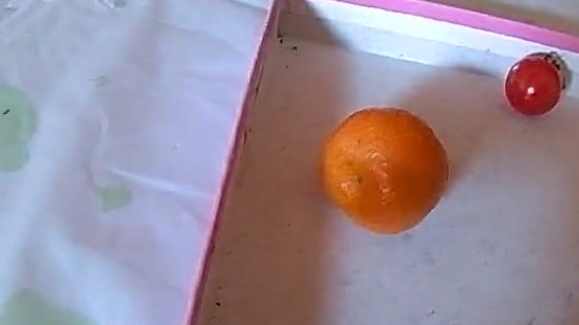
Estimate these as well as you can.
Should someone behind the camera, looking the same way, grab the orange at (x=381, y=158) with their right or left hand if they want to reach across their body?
left
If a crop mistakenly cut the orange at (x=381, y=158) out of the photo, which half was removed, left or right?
right
